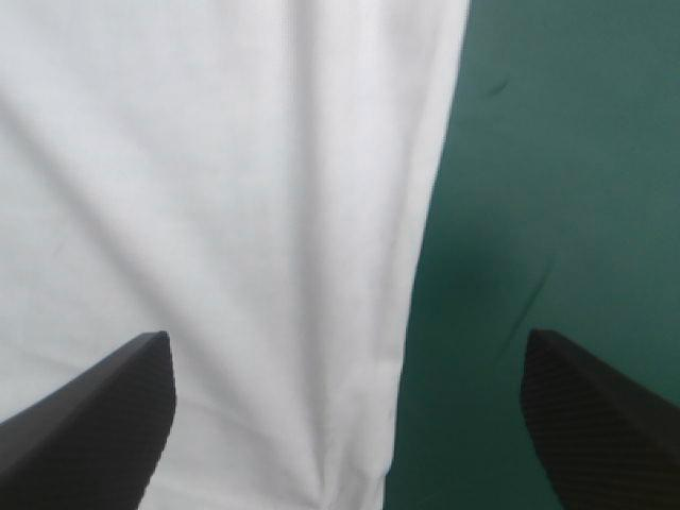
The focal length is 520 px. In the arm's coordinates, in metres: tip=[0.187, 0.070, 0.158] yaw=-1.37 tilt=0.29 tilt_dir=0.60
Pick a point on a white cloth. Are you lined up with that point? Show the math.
White cloth: at (218, 165)
Going straight down, the gripper lands at: (365, 293)
Offset right in the image ≈ -0.058 m
Offset up in the image ≈ 0.047 m
Image right, in the arm's axes = (cos(yaw), sin(yaw)) = (cos(-1.37), sin(-1.37)) = (0.199, -0.980)
Image up, in the arm's axes = (-sin(yaw), cos(yaw)) = (0.980, 0.199)
Move = offset right * image right + offset up * image up = -0.058 * (0.199, -0.980) + 0.047 * (0.980, 0.199) = (0.035, 0.066) m
Goal = tip + move = (0.187, 0.070) + (0.035, 0.066) = (0.222, 0.136) m
Distance to move = sqrt(0.035^2 + 0.066^2) = 0.075 m
Lined up (within 0.02 m)? 0.075 >= 0.02, so no
